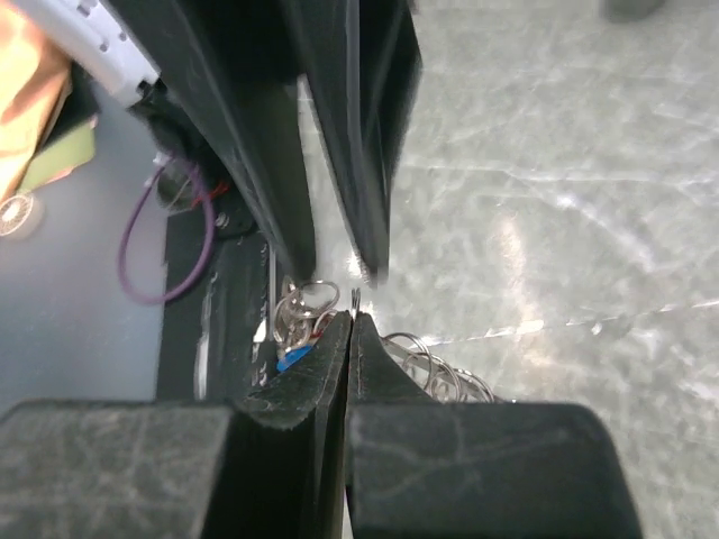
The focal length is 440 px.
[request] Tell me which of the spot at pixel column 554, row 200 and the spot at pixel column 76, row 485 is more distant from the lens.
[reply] the spot at pixel column 554, row 200
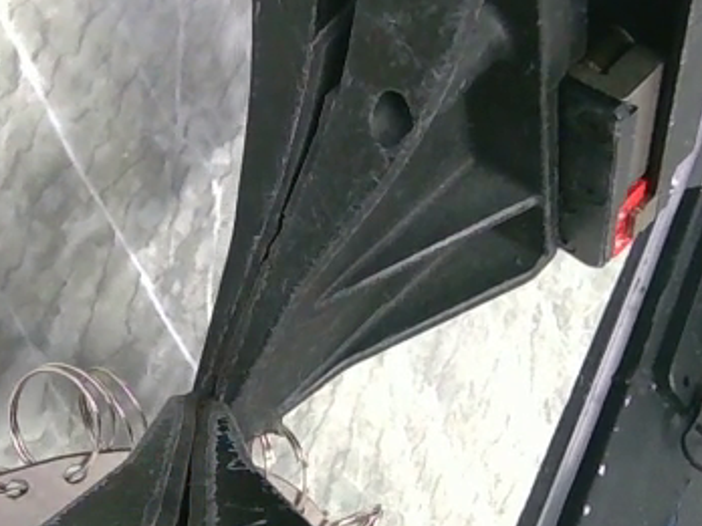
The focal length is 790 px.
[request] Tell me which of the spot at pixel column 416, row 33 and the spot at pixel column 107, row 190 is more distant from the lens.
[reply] the spot at pixel column 107, row 190
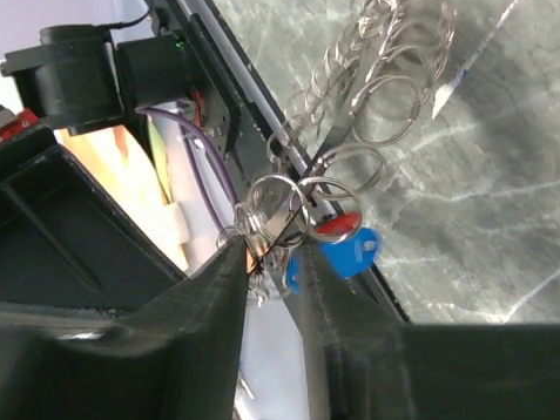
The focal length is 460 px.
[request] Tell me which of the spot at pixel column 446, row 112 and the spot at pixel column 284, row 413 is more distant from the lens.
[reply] the spot at pixel column 284, row 413
